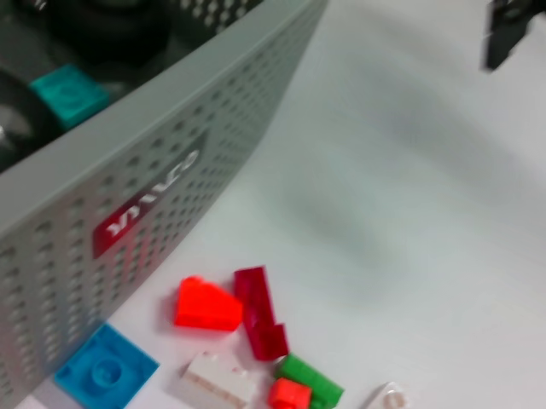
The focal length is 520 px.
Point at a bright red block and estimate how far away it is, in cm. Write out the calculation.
Position in the image: (287, 394)
Opposite edges: (270, 393), (310, 393)
Size in pixels = 310 - 270 = 40 px
Physical size ≈ 1.9 cm
Depth = focal length × physical size / size in pixels = 520 × 1.9 / 40 = 24.7 cm
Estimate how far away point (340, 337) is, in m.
0.279
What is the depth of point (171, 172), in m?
0.177
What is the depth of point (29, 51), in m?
0.324
